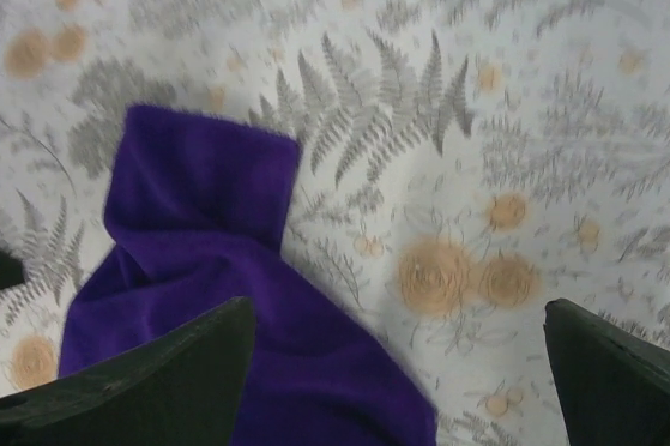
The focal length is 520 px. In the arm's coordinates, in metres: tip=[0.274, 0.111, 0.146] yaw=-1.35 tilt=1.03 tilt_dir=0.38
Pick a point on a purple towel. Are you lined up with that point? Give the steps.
Purple towel: pixel (302, 402)
Where the gripper would land if it went straight down: (468, 310)
Gap right in the image ≈ -0.083 m
Gap up in the image ≈ -0.048 m
Image right, in the arm's axes = (cos(yaw), sin(yaw)) = (cos(-1.35), sin(-1.35)) = (0.219, -0.976)
Image up, in the arm's axes = (-sin(yaw), cos(yaw)) = (0.976, 0.219)
Move = gap right * image right + gap up * image up = -0.083 * (0.219, -0.976) + (-0.048) * (0.976, 0.219) = (-0.065, 0.070) m
Target = tip + move = (0.274, 0.111) + (-0.065, 0.070) = (0.209, 0.181) m
Distance to move = sqrt((-0.065)^2 + 0.070^2) = 0.096 m
Lined up (within 0.02 m)? 0.096 >= 0.02, so no
